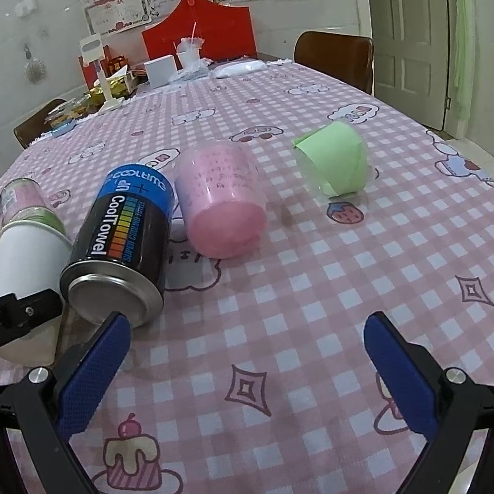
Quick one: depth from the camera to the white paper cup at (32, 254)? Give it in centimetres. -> 16.0 cm
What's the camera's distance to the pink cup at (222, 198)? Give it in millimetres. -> 178 mm
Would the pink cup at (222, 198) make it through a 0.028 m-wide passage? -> no
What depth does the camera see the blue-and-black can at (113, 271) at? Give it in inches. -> 5.6 in
